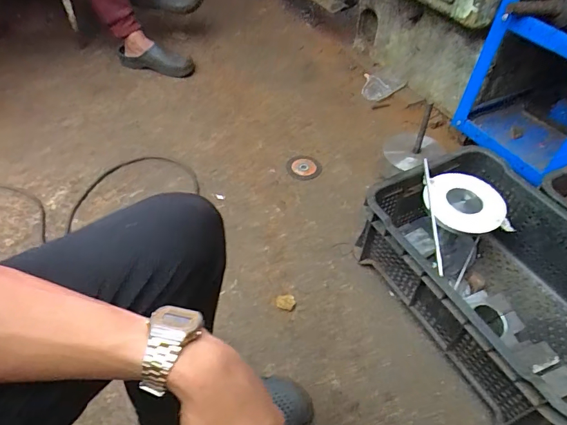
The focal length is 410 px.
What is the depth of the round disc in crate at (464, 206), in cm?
85.3
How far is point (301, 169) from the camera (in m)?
1.15
